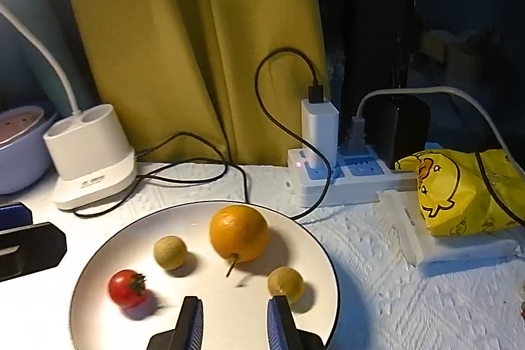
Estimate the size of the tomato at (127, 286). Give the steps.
Physical span ~ 2.7 cm
Edges: (127, 269), (127, 308)
Apparent span = 308 - 269 = 39 px
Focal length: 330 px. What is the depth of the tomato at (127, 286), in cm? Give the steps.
Depth = focal length * physical span / apparent span = 330 * 2.7 / 39 = 22.8 cm
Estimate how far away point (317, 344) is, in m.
0.09
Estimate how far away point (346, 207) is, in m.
0.30
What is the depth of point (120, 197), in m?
0.34
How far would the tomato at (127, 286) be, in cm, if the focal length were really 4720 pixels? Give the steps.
Depth = focal length * physical span / apparent span = 4720 * 2.7 / 39 = 326.8 cm
